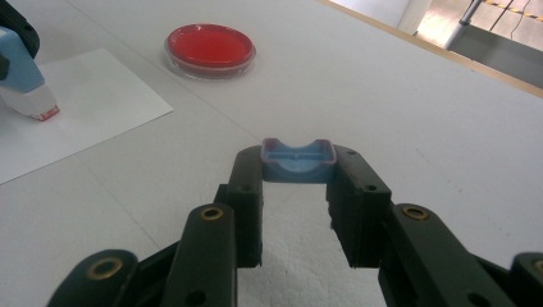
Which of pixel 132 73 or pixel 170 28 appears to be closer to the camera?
pixel 132 73

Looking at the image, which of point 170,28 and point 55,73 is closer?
point 55,73

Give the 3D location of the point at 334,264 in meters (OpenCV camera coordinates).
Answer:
(0.032, 0.056, 0.140)

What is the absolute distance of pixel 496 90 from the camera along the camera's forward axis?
0.31 metres

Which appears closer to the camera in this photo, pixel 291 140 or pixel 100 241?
pixel 100 241

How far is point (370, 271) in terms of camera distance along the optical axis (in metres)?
0.14

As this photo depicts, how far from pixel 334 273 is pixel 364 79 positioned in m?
0.20

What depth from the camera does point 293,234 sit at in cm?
14.8

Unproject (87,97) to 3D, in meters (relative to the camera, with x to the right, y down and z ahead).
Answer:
(-0.129, -0.039, 0.195)

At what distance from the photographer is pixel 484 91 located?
30.2 cm

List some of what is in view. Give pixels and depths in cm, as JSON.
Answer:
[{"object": "stamp", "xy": [21, 90], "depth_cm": 15.7}, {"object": "paper", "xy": [90, 104], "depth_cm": 19.0}, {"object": "small blue cap", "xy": [297, 161], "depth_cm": 8.1}]

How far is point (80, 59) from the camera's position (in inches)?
8.83

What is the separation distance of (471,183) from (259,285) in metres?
0.17

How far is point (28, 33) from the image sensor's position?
0.524 feet

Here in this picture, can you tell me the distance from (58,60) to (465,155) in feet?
1.09

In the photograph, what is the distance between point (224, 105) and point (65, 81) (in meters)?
0.12

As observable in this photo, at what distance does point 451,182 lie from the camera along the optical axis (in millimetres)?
196

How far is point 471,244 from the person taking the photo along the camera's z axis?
161 mm
